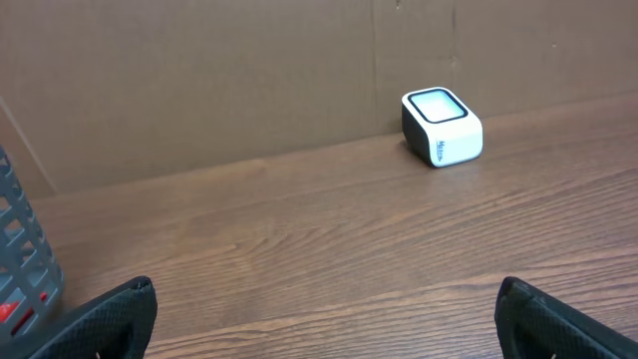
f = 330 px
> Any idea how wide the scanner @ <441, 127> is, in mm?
Looks like 117 mm.
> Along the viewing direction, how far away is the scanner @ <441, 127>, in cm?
It's 47.6 cm away.
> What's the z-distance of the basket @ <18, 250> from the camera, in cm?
I'd estimate 23.6 cm.
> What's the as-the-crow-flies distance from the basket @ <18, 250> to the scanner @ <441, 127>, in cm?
I get 48.4 cm.
